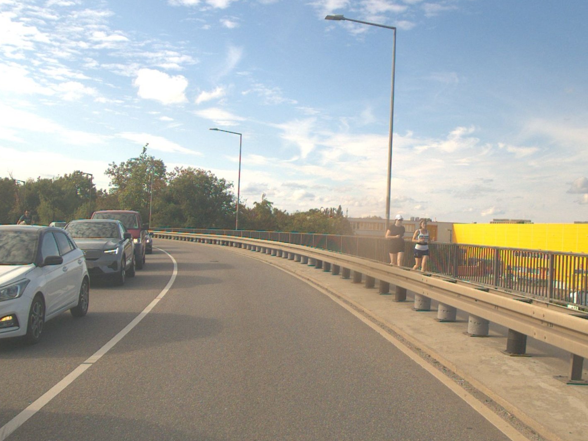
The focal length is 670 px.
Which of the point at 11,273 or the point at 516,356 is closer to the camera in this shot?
the point at 516,356

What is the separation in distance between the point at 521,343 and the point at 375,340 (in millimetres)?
2073

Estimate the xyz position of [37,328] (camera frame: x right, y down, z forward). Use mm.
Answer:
(-3240, 1299, 8432)

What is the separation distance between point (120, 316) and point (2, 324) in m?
3.18

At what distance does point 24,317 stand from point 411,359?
15.4 feet

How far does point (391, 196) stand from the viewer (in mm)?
24633

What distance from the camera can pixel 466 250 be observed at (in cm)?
1679

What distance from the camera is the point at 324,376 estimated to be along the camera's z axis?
6857mm

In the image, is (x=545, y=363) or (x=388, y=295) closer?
(x=545, y=363)

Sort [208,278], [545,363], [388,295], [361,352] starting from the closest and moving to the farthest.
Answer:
[545,363]
[361,352]
[388,295]
[208,278]

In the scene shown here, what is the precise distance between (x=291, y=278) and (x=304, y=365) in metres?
11.8

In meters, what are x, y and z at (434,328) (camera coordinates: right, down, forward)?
(1.99, 1.47, 9.44)

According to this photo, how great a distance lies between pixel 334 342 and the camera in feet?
28.7

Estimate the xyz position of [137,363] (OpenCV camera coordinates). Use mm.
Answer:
(-1728, 1511, 7380)

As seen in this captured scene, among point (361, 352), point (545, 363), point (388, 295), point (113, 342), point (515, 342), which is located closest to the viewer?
point (545, 363)

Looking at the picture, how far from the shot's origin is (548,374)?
6451 mm

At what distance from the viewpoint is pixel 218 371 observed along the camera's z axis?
7061 millimetres

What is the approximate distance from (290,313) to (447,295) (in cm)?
331

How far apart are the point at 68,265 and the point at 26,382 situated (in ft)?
12.7

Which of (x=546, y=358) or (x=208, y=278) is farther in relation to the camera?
(x=208, y=278)

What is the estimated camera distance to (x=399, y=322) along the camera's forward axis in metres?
10.2

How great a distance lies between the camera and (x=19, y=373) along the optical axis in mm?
7014

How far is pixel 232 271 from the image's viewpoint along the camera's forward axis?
21485 millimetres
